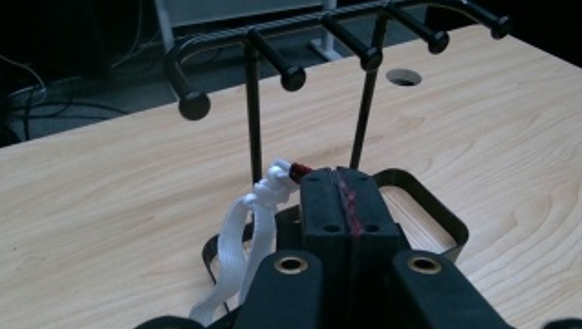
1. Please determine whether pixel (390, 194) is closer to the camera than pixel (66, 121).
yes
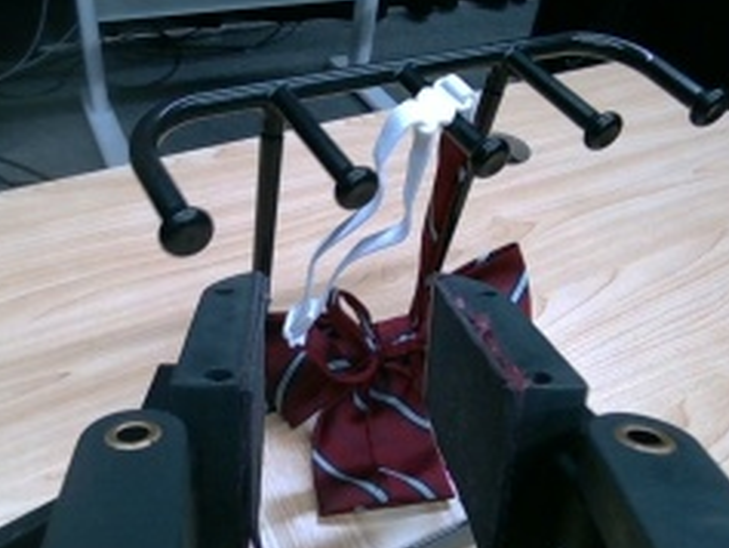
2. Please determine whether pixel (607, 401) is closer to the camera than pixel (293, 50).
yes
